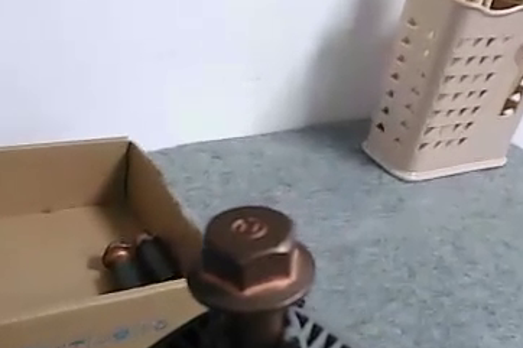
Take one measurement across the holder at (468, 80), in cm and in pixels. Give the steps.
Real size ≈ 15.4 cm
Opposite edges: (439, 175), (488, 8)
Size in pixels = √((488 − 439)² + (175 − 8)²) = 174 px
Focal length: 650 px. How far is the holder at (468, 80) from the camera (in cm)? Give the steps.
Depth = focal length × real size / size in pixels = 650 × 15.4 / 174 = 57.5 cm
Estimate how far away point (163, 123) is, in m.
0.526
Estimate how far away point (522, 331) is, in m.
0.437
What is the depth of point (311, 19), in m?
0.554
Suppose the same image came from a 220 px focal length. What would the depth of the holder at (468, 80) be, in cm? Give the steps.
Depth = focal length × real size / size in pixels = 220 × 15.4 / 174 = 19.5 cm
